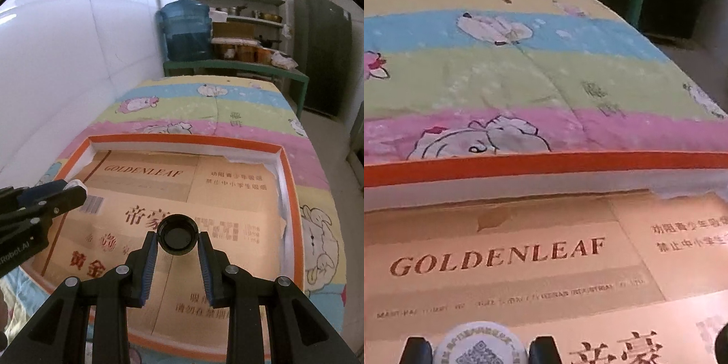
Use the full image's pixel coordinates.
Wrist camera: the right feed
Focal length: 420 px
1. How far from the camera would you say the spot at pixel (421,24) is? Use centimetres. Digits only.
44.9
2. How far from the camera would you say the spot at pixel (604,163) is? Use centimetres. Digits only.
24.9
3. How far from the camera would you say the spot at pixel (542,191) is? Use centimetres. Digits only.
24.6
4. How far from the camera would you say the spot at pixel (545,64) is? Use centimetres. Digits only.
40.2
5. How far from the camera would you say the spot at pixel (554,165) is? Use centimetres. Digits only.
23.9
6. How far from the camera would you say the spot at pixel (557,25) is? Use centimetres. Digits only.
50.6
